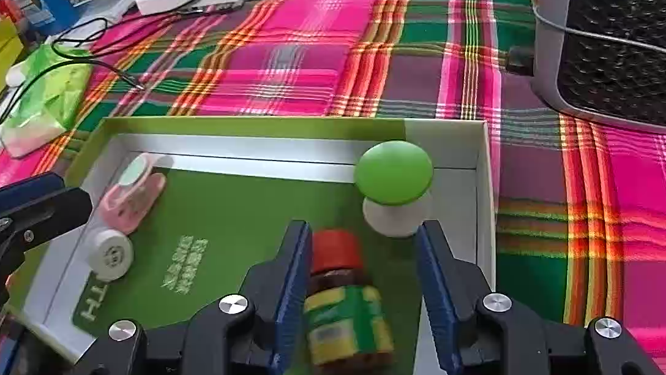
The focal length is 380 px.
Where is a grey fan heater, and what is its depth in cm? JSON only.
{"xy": [636, 7], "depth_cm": 13.2}
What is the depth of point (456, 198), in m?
0.176
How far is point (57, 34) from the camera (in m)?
0.487
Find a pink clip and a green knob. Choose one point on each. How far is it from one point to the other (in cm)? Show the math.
Pink clip: pixel (126, 203), depth ≈ 18.1 cm
Green knob: pixel (395, 172), depth ≈ 15.5 cm
Difference in the image plane ≈ 14.8 cm
Depth difference = 18.1 − 15.5 = 2.6 cm
Distance = √(difference in the image plane² + depth difference²) = √(14.8² + 2.6²) = 15.0 cm
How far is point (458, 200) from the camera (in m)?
0.176
